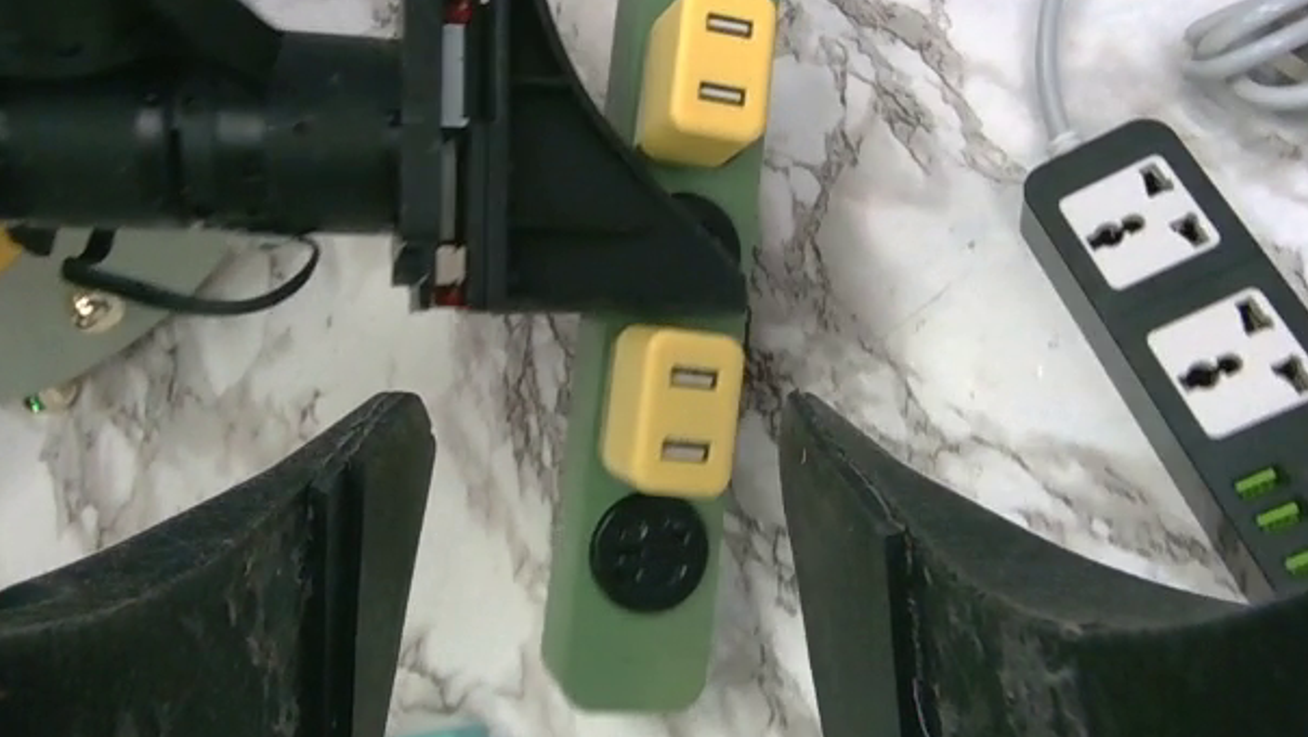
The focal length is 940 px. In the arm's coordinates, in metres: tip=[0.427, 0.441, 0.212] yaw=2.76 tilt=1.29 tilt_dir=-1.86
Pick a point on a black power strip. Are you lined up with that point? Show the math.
Black power strip: at (1306, 484)
Spot straight below the gripper: (804, 559)
Gap right in the picture ≈ 0.141 m
Gap up in the picture ≈ 0.008 m
Picture right, in the arm's axes = (cos(yaw), sin(yaw)) = (cos(2.76), sin(2.76)) = (-0.928, 0.372)
Picture up, in the arm's axes = (-sin(yaw), cos(yaw)) = (-0.372, -0.928)
Move = gap right × picture right + gap up × picture up = 0.141 × (-0.928, 0.372) + 0.008 × (-0.372, -0.928) = (-0.134, 0.045) m
New position = tip + move = (0.427, 0.441) + (-0.134, 0.045) = (0.293, 0.486) m
Length of the move = √((-0.134)² + 0.045²) = 0.141 m
Lined up (within 0.02 m)? 0.141 ≥ 0.02, so no
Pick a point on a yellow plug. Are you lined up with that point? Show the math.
Yellow plug: at (707, 72)
Spot straight below the gripper: (804, 559)
Gap right in the picture ≈ 0.006 m, ignoring height (the point only appears left of the landing spot because of the viewpoint)
Gap up in the picture ≈ 0.104 m
Picture right, in the arm's axes = (cos(yaw), sin(yaw)) = (cos(2.76), sin(2.76)) = (-0.928, 0.372)
Picture up, in the arm's axes = (-sin(yaw), cos(yaw)) = (-0.372, -0.928)
Move = gap right × picture right + gap up × picture up = 0.006 × (-0.928, 0.372) + 0.104 × (-0.372, -0.928) = (-0.044, -0.094) m
New position = tip + move = (0.427, 0.441) + (-0.044, -0.094) = (0.383, 0.347) m
Length of the move = √((-0.044)² + (-0.094)²) = 0.104 m
Lined up (within 0.02 m)? 0.104 ≥ 0.02, so no
